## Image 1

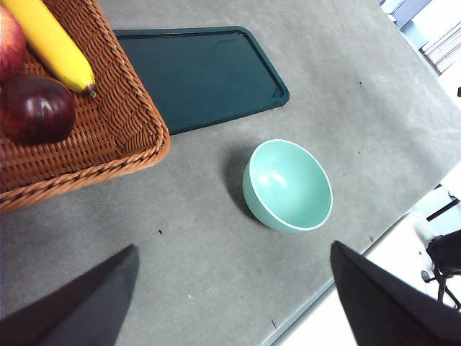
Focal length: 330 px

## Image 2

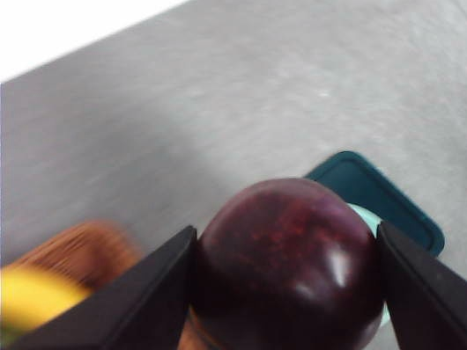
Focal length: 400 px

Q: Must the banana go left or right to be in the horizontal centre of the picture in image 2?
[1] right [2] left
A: 1
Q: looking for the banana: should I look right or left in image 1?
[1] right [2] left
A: 2
